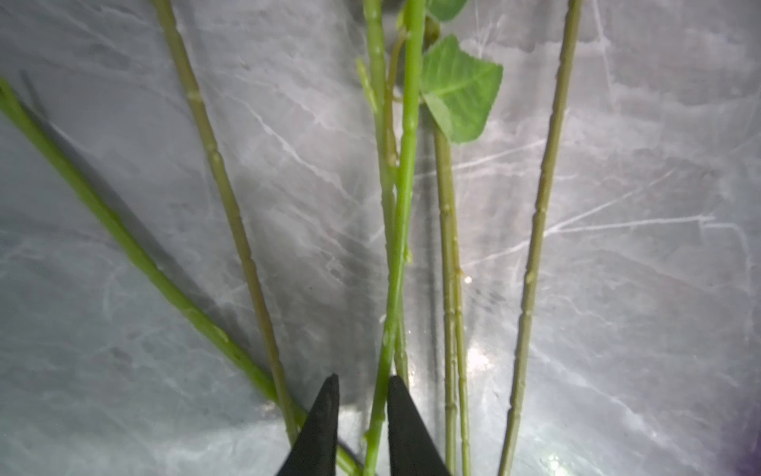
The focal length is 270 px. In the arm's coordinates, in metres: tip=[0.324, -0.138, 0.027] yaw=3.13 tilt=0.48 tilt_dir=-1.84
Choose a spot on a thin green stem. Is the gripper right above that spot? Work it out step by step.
Thin green stem: pixel (540, 207)
Going straight down, the gripper lands at: (358, 372)
Offset right in the image ~ 0.080 m
Offset up in the image ~ 0.065 m
Image right, in the arm's axes = (cos(yaw), sin(yaw)) = (cos(3.13), sin(3.13)) = (-1.000, 0.012)
Image up, in the arm's axes = (-sin(yaw), cos(yaw)) = (-0.012, -1.000)
Move = offset right * image right + offset up * image up = 0.080 * (-1.000, 0.012) + 0.065 * (-0.012, -1.000) = (-0.081, -0.064) m
New position = tip + move = (0.324, -0.138) + (-0.081, -0.064) = (0.243, -0.202) m
Length of the move = sqrt((-0.081)**2 + (-0.064)**2) = 0.103 m
Lined up (within 0.02 m)? 0.103 >= 0.02, so no
